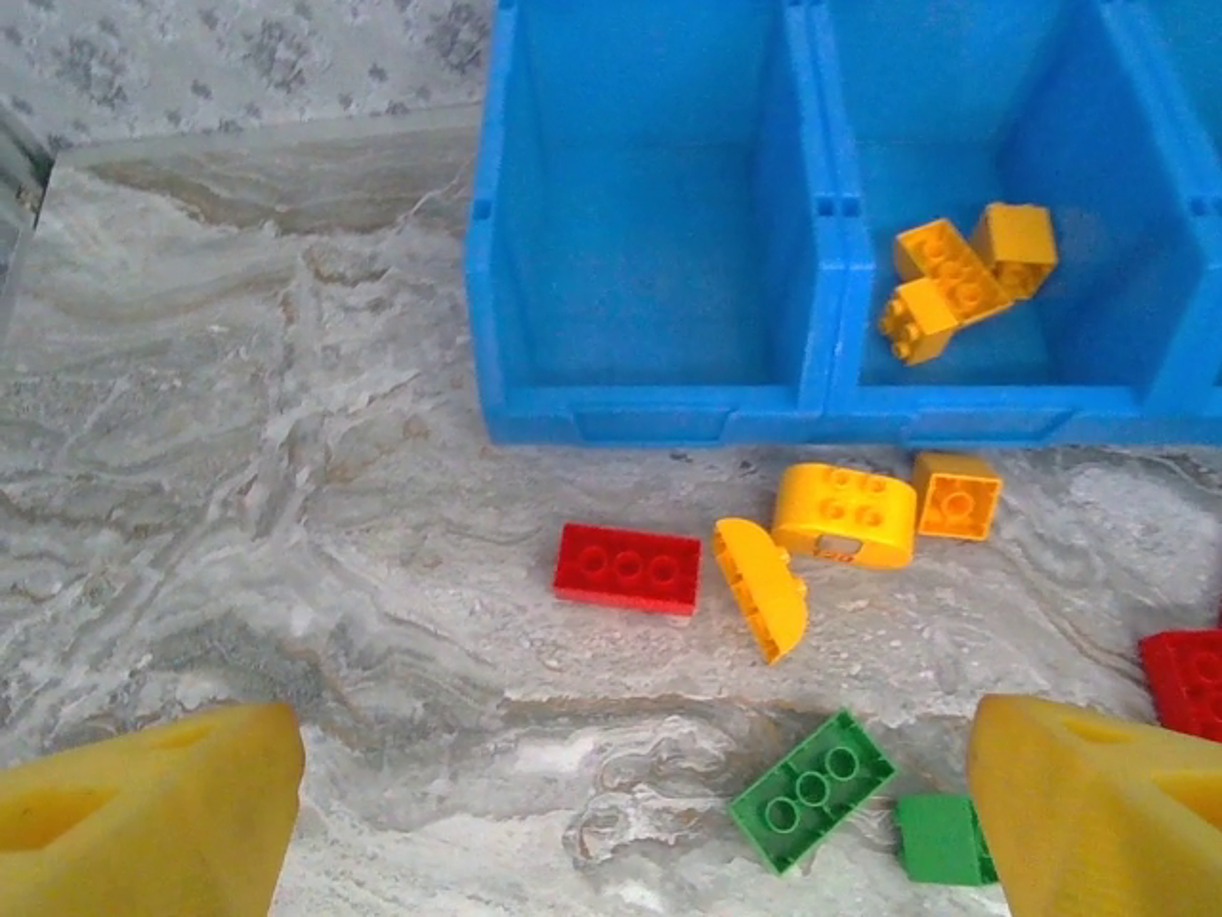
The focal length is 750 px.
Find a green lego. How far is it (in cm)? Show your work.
Pixel: (837, 768)
Opposite edges: (752, 842), (870, 741)
Span in the image = sqrt((870 - 752)^2 + (842 - 741)^2) = 155 px
Physical span ≈ 6.3 cm
Distance = focal length * physical span / span in the image = 750 * 6.3 / 155 = 30.5 cm
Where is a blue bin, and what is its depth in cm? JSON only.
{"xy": [701, 172], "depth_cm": 46.0}
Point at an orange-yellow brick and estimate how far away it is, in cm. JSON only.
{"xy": [930, 249], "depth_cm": 40.8}
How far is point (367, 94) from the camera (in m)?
0.504
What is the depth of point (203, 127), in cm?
51.0
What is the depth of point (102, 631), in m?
0.351
